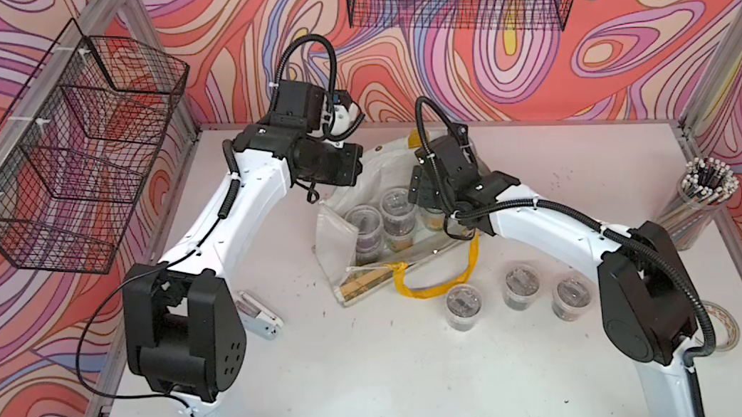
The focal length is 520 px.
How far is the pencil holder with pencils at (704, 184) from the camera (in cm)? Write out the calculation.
Endpoints: (682, 206), (725, 163)
True size ~ 10.3 cm
Size in the image = sqrt((725 - 682)**2 + (206 - 163)**2) = 61 px
Depth = focal length * true size / size in the image = 520 * 10.3 / 61 = 87.8 cm
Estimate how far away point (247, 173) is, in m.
0.579
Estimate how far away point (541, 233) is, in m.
0.623
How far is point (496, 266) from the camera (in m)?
0.992
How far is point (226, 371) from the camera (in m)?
0.504
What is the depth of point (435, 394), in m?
0.843
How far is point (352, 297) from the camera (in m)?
0.946
